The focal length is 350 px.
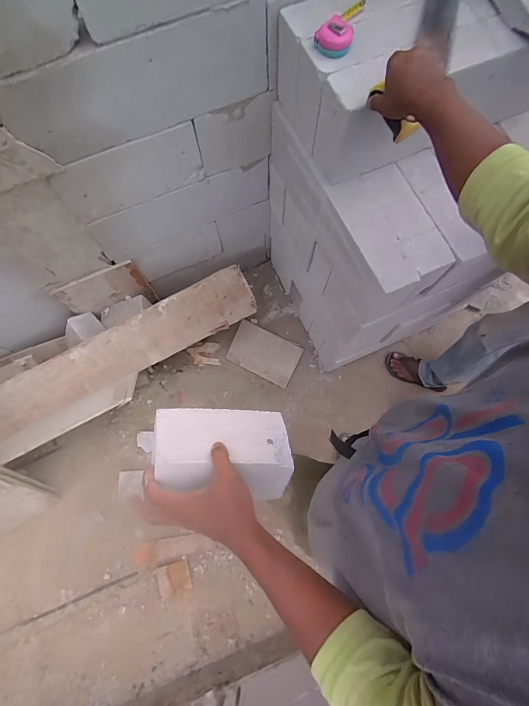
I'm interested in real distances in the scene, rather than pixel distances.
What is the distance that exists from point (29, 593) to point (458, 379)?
1.869m

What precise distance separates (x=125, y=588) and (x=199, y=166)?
1.554 m

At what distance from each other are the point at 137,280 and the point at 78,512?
3.231ft

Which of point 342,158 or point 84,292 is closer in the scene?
point 342,158

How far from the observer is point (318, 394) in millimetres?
1569

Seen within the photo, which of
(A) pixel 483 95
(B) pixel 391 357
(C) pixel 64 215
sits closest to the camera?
(A) pixel 483 95

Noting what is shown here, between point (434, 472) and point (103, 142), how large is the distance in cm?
101.4

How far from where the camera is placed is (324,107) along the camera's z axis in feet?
2.401

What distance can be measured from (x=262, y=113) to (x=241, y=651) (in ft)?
5.832

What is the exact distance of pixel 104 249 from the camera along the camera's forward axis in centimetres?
118.3

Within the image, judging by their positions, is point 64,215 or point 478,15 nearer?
point 478,15

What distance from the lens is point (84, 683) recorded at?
130.6cm

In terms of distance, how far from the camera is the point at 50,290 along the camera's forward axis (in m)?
1.242

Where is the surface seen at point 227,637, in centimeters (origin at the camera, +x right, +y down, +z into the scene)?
(-13.8, 107.6, 133.2)

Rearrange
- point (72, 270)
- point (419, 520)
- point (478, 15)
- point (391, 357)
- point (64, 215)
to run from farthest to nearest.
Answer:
point (391, 357)
point (72, 270)
point (64, 215)
point (478, 15)
point (419, 520)

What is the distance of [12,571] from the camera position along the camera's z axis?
1.414m

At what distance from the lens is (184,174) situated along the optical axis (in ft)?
3.418

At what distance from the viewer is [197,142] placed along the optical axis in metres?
0.958

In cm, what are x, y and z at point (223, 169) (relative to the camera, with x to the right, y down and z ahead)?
(-12.4, -56.0, 107.5)

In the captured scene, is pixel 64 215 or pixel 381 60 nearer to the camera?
pixel 381 60

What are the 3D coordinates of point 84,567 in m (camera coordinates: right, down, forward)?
(-0.723, 0.859, 1.412)

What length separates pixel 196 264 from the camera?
1.473m

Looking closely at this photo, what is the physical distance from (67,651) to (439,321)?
201.7 centimetres
